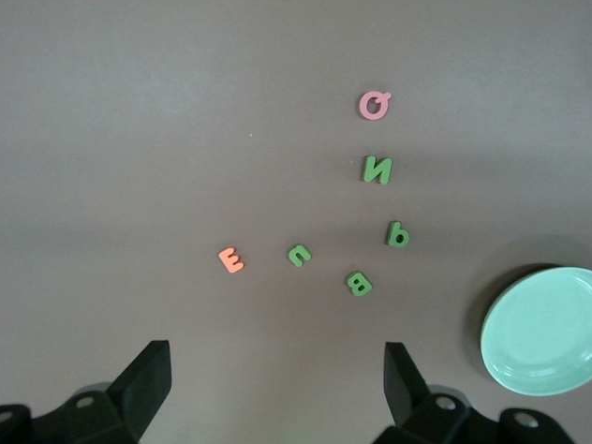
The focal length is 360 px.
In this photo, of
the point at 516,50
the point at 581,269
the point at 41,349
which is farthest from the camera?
the point at 41,349

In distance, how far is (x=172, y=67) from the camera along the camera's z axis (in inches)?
16.38

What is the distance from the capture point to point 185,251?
47.6cm

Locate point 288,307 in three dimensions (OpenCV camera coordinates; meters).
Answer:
(-0.011, 0.118, 0.499)

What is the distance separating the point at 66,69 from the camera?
0.415m

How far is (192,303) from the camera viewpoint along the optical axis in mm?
496

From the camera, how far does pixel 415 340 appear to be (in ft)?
1.692

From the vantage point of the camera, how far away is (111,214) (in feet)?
1.513

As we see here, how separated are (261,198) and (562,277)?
0.419 m

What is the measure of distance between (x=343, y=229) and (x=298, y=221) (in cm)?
5.9

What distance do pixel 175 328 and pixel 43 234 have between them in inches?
8.23

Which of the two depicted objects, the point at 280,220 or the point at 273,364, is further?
the point at 273,364

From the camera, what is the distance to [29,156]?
44.1 centimetres

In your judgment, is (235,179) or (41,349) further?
(41,349)

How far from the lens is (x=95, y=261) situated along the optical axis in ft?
1.568

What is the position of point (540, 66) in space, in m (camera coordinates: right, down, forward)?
(0.287, -0.182, 0.420)

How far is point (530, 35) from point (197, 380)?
62.0 centimetres
